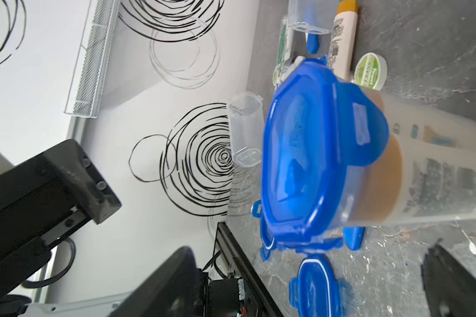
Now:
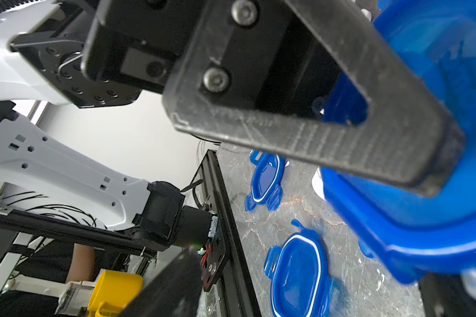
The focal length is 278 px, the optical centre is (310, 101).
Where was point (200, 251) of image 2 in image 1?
[236, 315]
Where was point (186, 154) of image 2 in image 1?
[200, 235]
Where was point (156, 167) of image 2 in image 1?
hidden
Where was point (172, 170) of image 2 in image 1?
hidden
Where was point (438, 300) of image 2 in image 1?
on the gripper
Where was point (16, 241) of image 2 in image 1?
out of view
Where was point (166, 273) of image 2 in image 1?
on the gripper
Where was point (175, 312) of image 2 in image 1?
on the gripper
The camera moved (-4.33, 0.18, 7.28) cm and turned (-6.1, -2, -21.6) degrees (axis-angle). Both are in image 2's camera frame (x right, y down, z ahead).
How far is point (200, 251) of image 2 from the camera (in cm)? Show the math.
In image 1: (236, 315)
Lens distortion: small, but non-square pixels can throw off triangulation
Estimated depth ~ 48.6 cm
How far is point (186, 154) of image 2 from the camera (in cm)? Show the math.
In image 1: (200, 235)
Lens distortion: small, but non-square pixels can throw off triangulation
Estimated depth ~ 78.7 cm
